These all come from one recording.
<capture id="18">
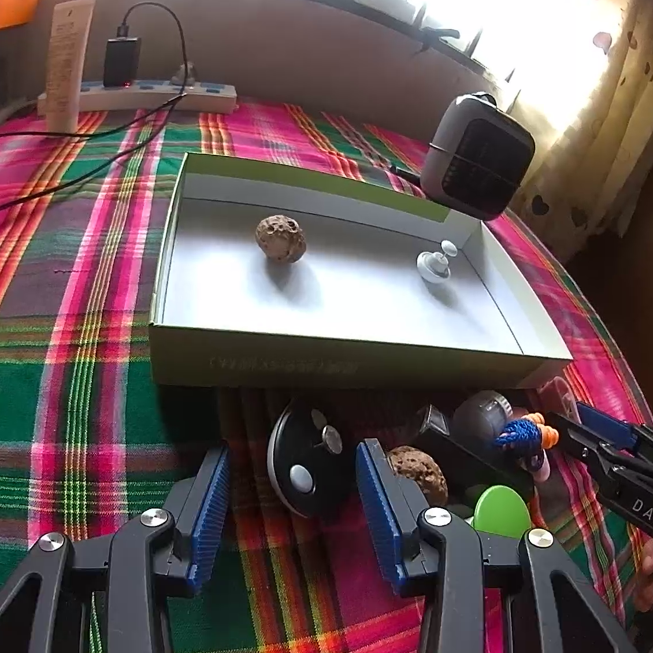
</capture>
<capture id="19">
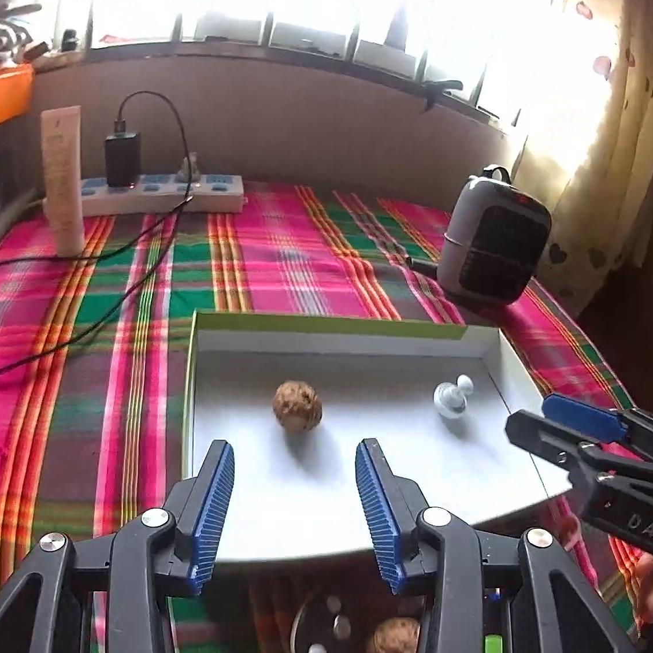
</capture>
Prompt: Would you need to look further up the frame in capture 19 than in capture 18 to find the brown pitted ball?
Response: no

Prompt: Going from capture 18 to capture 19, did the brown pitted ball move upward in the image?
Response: no

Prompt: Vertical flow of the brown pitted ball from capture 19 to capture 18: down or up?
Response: up

